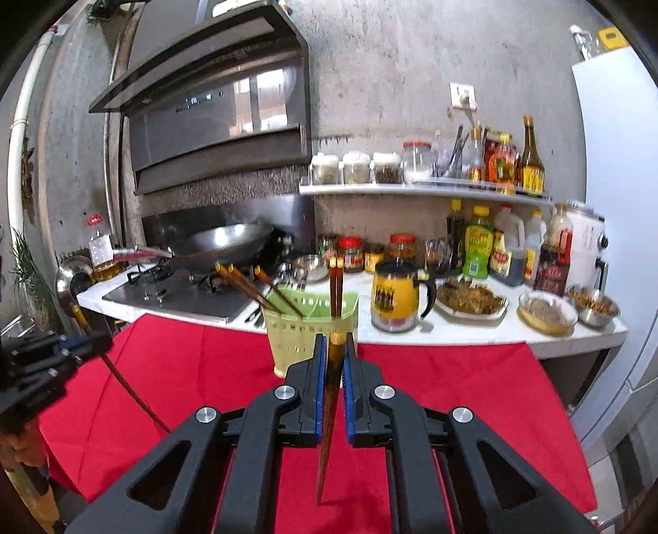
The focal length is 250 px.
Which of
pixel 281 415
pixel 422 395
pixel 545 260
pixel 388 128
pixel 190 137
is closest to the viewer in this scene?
pixel 281 415

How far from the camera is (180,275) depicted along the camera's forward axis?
863 millimetres

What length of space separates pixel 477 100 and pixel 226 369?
1.027m

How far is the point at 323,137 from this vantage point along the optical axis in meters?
0.740

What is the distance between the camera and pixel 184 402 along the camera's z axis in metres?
0.334

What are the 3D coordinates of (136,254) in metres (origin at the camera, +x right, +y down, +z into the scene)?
(-0.534, -0.072, 0.537)

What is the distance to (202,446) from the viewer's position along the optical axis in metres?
0.048

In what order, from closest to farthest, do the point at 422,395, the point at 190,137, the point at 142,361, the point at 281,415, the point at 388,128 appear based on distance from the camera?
1. the point at 281,415
2. the point at 422,395
3. the point at 142,361
4. the point at 388,128
5. the point at 190,137

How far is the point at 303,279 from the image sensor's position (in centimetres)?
77.3

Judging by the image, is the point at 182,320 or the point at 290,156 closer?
the point at 182,320

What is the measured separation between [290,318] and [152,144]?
1064 millimetres

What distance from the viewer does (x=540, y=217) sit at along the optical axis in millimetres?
599

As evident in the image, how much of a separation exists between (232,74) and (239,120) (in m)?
0.198

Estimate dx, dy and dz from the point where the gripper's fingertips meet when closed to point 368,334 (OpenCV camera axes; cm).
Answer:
(7.5, 7.5, 39.0)

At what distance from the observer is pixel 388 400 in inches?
2.82

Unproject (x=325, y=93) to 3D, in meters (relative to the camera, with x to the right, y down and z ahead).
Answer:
(-0.020, -0.623, 0.671)

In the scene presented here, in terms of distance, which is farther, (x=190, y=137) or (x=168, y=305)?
(x=190, y=137)

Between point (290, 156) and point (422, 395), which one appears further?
point (290, 156)

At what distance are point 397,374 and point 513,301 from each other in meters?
0.465

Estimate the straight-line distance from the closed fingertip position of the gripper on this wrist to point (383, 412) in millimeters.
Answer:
61

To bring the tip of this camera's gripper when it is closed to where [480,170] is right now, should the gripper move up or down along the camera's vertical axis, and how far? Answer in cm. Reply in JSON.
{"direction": "up", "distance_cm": 36.3}

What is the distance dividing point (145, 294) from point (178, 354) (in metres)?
0.436

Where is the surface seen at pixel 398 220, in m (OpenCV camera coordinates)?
(0.219, -0.200, 0.800)

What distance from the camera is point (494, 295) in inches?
22.76

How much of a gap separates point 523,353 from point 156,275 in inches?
46.59

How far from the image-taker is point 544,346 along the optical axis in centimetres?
41.3

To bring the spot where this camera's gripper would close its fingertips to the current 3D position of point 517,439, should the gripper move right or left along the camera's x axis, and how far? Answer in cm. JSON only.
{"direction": "right", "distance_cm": 26.0}
